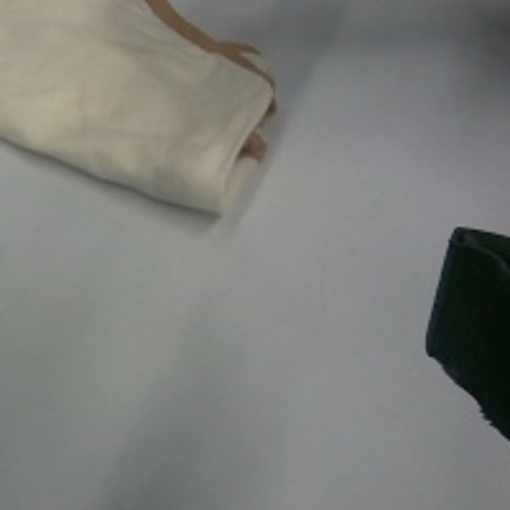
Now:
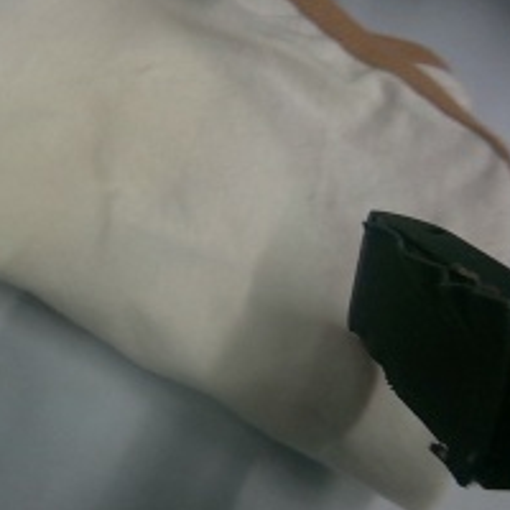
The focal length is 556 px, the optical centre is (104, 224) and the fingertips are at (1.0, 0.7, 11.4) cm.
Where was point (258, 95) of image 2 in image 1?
[155, 71]
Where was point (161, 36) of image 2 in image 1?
[108, 52]
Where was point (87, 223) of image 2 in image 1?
[76, 126]
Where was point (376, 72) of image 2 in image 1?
[213, 54]
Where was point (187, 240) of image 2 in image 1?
[122, 128]
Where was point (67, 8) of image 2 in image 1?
[62, 44]
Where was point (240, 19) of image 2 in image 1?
[147, 40]
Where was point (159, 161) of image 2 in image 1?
[108, 101]
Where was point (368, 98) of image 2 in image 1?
[208, 66]
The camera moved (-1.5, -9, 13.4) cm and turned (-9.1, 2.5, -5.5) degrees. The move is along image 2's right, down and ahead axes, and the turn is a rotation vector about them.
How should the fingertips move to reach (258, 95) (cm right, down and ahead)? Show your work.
In image 1: (155, 71)
Lens distortion: small
Without the rotation = (155, 71) rotated by (9.1, -2.5, 5.5) degrees = (152, -23)
Parallax in y = -23 - 95 = -118 px
Pixels from centre = -23 - 224 = -247 px
Depth = (focal length * move down - pixels from centre * move ahead) / parallax = (556 * (-9) - (-247) * 13.4) / (-118) = (-5004 - (-3309.8)) / (-118) = -1694.2 / (-118) = 14.4 cm
Right of the camera = (x - centre x) * depth / focal length = (258 - 104) * 14.4 / 556 = 4.0 cm
Down from the camera = (y - centre y) * depth / focal length = (95 - 224) * 14.4 / 556 = -3.3 cm
From the fingertips = (right, down, depth) - fingertips = (4.0, -3.3, 14.4) - (1.0, 0.7, 11.4) = (3.0, -4.0, 3.0) cm
Would closing now pinch that exact spot? no
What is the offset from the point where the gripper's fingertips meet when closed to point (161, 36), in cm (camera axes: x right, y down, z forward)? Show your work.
In image 1: (108, 52)
Lens distortion: small
Without the rotation = (108, 52) rotated by (9.1, -2.5, 5.5) degrees = (105, -50)
Parallax in y = -50 - 36 = -86 px
Pixels from centre = -50 - 224 = -274 px
Depth = (focal length * move down - pixels from centre * move ahead) / parallax = (556 * (-9) - (-274) * 13.4) / (-86) = (-5004 - (-3671.6)) / (-86) = -1332.4 / (-86) = 15.5 cm
Right of the camera = (x - centre x) * depth / focal length = (161 - 104) * 15.5 / 556 = 1.6 cm
Down from the camera = (y - centre y) * depth / focal length = (36 - 224) * 15.5 / 556 = -5.2 cm
From the fingertips = (right, down, depth) - fingertips = (1.6, -5.2, 15.5) - (1.0, 0.7, 11.4) = (0.6, -5.9, 4.1) cm
Would closing now pinch that exact spot? no
